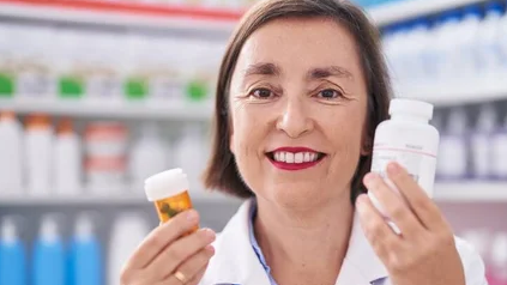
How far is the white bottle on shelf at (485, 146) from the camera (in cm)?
283.8
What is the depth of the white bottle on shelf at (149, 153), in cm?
321.1
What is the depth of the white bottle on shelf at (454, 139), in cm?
295.9
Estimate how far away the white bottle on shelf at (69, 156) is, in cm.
298.8
